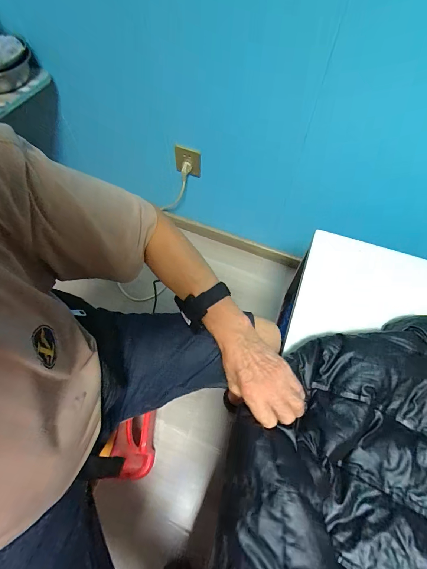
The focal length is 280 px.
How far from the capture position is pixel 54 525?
40.1 cm

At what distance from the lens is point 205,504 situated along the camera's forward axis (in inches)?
29.06

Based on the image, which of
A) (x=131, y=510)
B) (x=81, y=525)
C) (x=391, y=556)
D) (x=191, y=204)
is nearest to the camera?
(x=391, y=556)

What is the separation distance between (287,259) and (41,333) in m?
0.893

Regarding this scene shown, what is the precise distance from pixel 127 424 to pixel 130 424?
0.068 ft

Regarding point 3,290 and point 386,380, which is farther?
point 386,380

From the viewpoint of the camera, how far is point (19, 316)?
0.246 meters

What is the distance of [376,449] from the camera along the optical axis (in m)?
0.394

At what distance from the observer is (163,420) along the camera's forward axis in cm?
82.0

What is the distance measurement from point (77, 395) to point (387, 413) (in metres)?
0.437

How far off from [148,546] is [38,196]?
2.654ft

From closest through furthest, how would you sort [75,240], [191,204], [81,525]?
[75,240] < [81,525] < [191,204]

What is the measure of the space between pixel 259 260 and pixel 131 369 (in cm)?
71.8

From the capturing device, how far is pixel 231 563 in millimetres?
302

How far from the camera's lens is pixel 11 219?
8.98 inches

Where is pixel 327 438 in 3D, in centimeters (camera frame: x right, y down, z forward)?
(15.4, 20.8, 37.8)

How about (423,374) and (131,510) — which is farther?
(131,510)

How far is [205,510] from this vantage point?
2.396 ft

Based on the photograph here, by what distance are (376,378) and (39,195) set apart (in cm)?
47.2

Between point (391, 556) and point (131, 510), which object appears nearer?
point (391, 556)

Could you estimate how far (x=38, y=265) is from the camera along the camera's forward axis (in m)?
0.290

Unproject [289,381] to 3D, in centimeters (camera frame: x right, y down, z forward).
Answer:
(10.0, 12.9, 37.3)

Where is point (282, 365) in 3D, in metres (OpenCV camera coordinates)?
(0.094, 0.110, 0.380)
